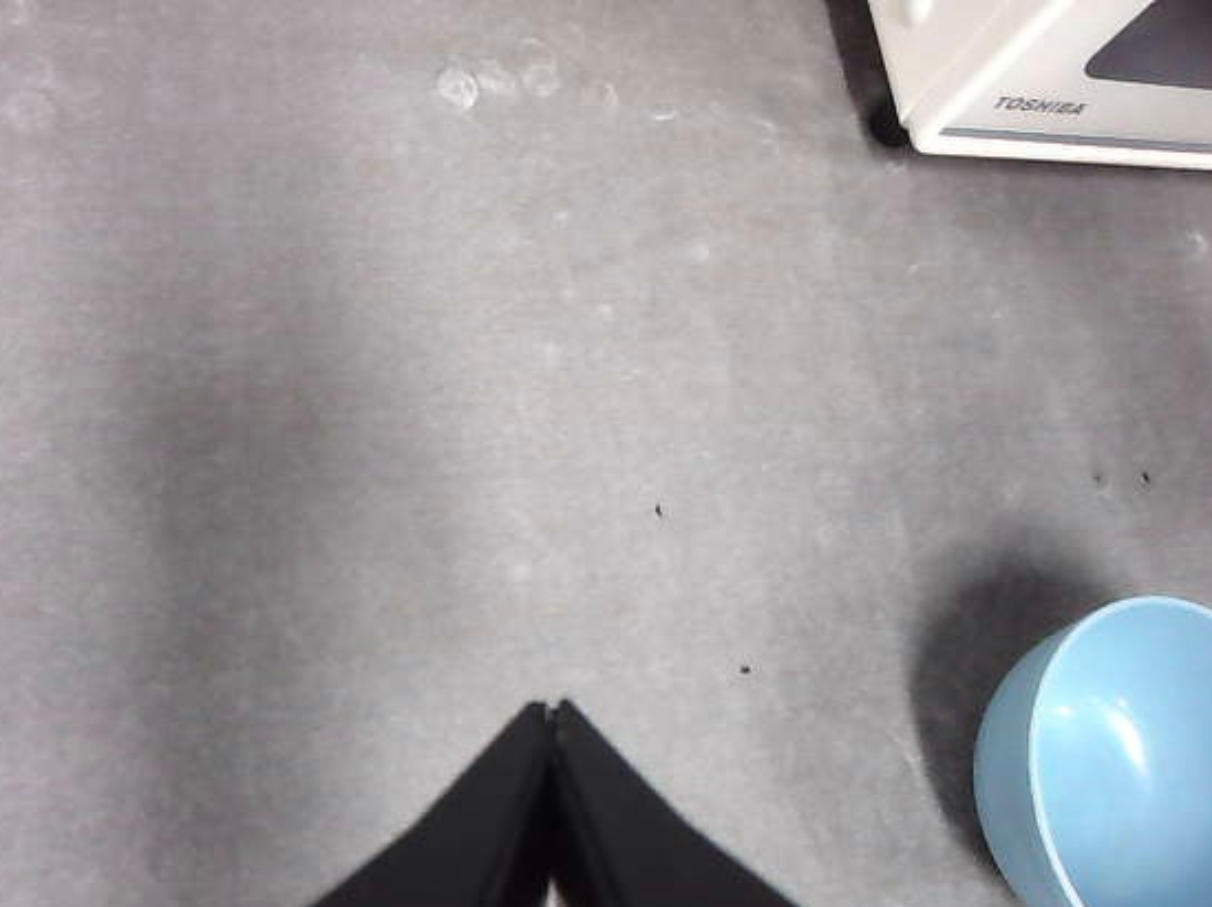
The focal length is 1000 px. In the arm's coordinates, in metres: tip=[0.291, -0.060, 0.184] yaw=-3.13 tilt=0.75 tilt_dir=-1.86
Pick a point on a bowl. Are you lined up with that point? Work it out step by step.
Bowl: pixel (1129, 771)
Going straight down, the gripper lands at: (390, 827)
Offset right in the image ≈ 0.260 m
Offset up in the image ≈ 0.022 m
Image right, in the arm's axes = (cos(yaw), sin(yaw)) = (cos(-3.13), sin(-3.13)) = (-1.000, -0.012)
Image up, in the arm's axes = (-sin(yaw), cos(yaw)) = (0.012, -1.000)
Move = offset right * image right + offset up * image up = 0.260 * (-1.000, -0.012) + 0.022 * (0.012, -1.000) = (-0.260, -0.025) m
Target = tip + move = (0.291, -0.060) + (-0.260, -0.025) = (0.031, -0.085) m
Distance to move = sqrt((-0.260)^2 + (-0.025)^2) = 0.261 m
Lined up (within 0.02 m)? 0.261 >= 0.02, so no
